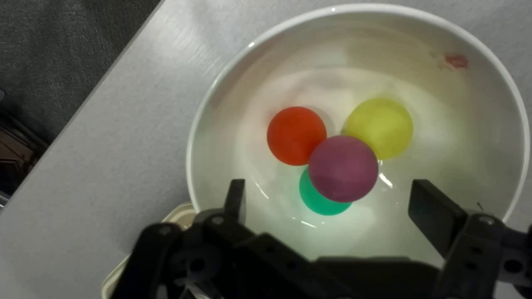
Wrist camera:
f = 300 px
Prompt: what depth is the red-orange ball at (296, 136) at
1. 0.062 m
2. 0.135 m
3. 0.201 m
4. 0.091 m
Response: 3.

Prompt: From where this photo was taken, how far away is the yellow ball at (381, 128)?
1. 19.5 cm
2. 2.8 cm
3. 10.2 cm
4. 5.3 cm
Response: 1.

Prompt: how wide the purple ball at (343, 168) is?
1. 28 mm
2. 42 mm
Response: 2.

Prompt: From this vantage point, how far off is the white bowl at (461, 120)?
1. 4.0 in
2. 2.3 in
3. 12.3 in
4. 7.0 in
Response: 4.

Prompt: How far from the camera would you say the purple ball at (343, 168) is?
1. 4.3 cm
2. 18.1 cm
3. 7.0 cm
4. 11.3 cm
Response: 2.

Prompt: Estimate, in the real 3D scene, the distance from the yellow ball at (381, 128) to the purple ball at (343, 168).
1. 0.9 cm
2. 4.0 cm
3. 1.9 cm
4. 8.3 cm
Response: 2.

